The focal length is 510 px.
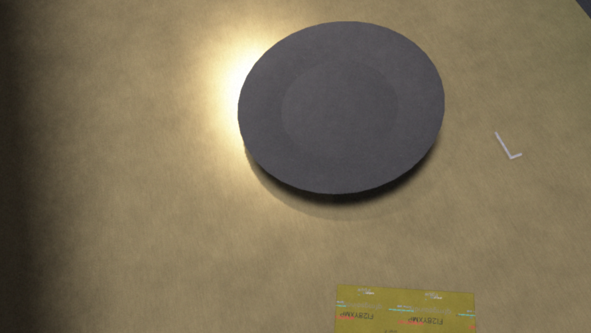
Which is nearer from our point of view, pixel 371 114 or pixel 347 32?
pixel 371 114

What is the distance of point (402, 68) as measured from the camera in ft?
2.249

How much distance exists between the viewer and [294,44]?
723 mm

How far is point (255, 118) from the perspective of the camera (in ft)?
2.219

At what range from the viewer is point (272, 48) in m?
0.720

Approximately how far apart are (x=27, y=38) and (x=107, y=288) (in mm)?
462

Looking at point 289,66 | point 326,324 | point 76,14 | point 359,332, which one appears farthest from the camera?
point 76,14

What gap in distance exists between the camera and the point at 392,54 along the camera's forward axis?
27.40 inches

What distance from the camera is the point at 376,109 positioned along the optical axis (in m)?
0.669

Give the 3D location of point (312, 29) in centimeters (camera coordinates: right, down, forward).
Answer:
(2.4, -19.3, 72.7)

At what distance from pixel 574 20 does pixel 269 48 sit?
418mm

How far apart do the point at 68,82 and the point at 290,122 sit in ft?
1.161

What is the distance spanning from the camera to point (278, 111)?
68.8cm

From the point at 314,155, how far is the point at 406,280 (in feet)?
0.622

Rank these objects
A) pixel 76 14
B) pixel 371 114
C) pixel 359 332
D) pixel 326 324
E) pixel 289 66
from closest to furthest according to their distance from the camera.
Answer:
1. pixel 359 332
2. pixel 326 324
3. pixel 371 114
4. pixel 289 66
5. pixel 76 14

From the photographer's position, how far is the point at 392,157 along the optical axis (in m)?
0.624

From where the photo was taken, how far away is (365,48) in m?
0.710

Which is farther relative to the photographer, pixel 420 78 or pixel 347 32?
pixel 347 32

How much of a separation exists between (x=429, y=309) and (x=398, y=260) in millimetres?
105

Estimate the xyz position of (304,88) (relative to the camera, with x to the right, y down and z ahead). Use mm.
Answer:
(13, -107, 701)

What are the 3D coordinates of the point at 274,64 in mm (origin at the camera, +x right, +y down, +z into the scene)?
(-29, -142, 714)

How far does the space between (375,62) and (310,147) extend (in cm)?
15.5

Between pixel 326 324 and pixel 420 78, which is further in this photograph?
pixel 420 78
